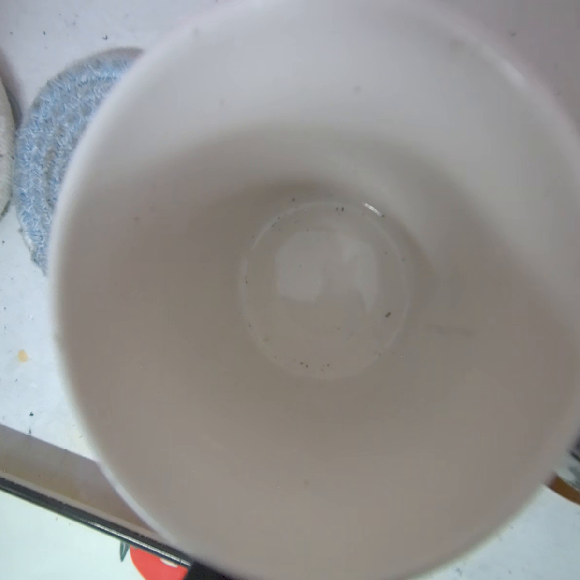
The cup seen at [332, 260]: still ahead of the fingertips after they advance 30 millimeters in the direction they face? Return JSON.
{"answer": true}
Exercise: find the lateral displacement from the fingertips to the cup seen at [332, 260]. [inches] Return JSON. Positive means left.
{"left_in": -0.8}
